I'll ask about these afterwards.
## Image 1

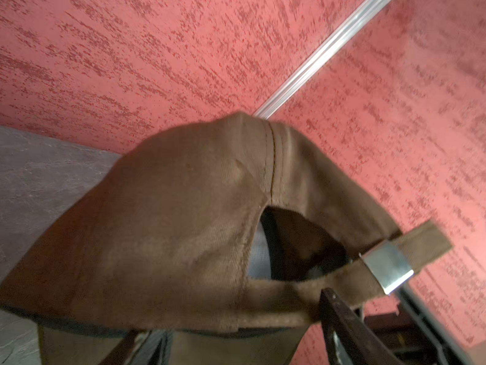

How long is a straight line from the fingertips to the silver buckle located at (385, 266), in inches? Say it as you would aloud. three inches
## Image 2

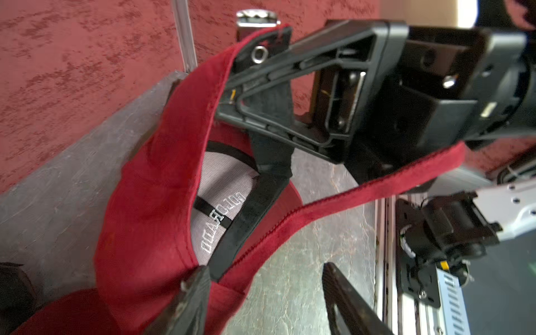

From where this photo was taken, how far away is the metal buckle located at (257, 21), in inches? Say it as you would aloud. three inches
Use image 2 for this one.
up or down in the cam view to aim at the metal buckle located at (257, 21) up
